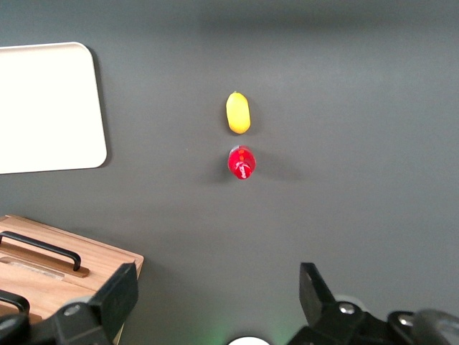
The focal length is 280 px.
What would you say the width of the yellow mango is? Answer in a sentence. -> To grasp the yellow mango, the gripper must open about 4.6 centimetres.
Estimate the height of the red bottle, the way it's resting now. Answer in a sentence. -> In this pose, the height of the red bottle is 11.3 centimetres.
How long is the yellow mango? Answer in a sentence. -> Measured end to end, the yellow mango is approximately 8.7 centimetres.
